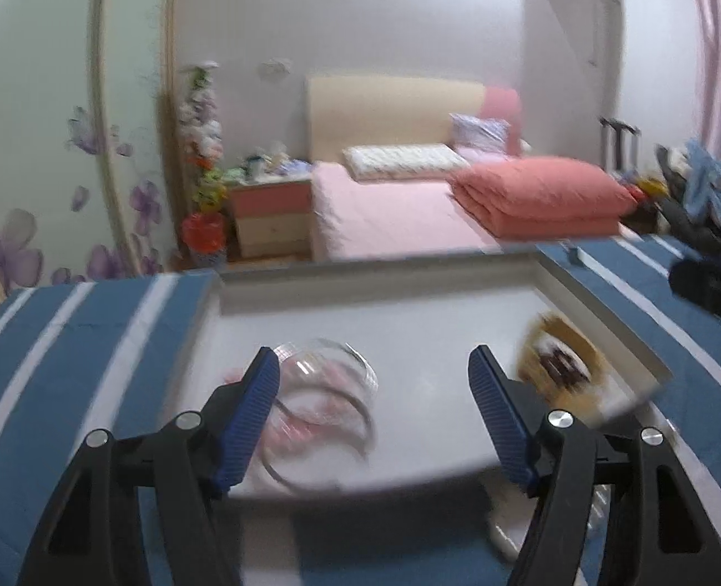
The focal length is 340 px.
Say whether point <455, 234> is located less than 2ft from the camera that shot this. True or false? False
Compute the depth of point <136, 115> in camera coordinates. Roughly 4.1ft.
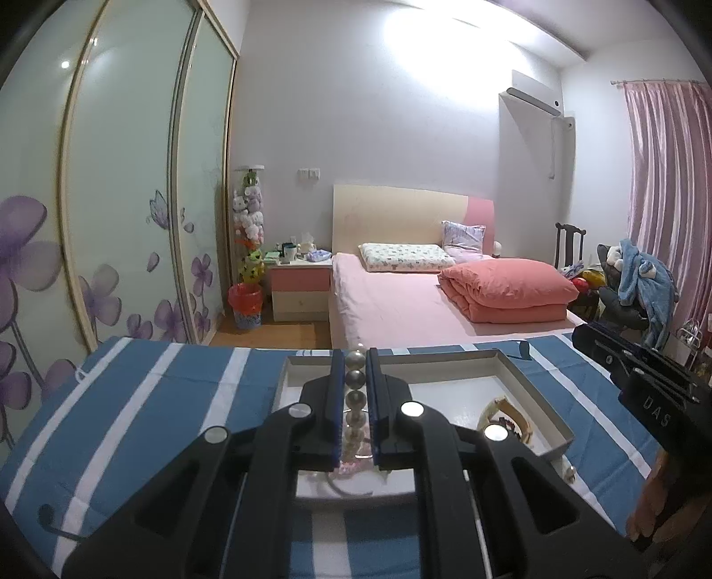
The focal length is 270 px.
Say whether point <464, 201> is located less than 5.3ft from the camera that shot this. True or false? False
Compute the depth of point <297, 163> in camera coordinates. Roughly 6.5ft.
